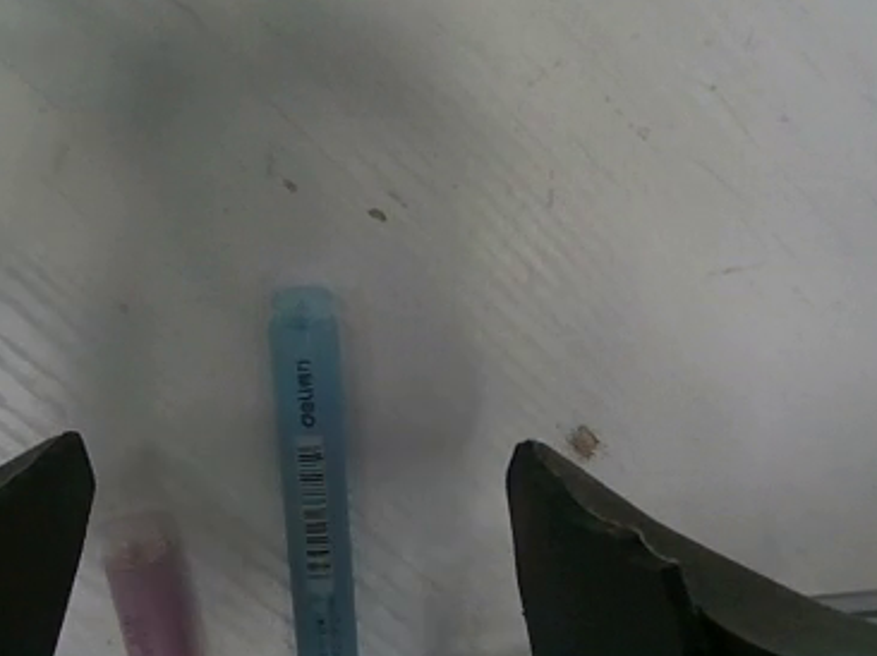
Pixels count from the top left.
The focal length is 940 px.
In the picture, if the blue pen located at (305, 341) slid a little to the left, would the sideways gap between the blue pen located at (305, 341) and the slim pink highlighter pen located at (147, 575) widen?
no
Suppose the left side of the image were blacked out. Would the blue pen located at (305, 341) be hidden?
yes
